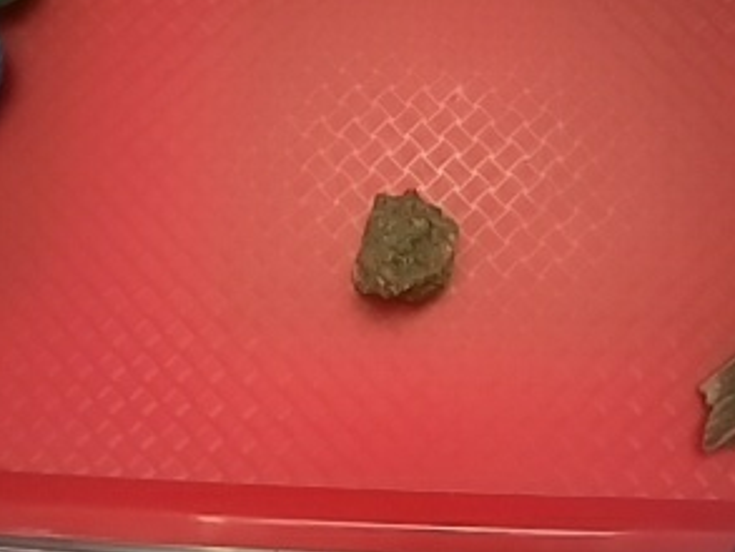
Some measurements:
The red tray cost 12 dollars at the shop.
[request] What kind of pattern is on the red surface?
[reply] A woven, basket-like pattern
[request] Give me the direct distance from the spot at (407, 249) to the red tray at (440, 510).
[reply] 88 mm
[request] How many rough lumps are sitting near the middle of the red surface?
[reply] One
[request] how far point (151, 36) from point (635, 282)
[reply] 196 mm
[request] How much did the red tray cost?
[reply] The red tray cost 12 dollars.
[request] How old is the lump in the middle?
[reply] Can't tell from the photo
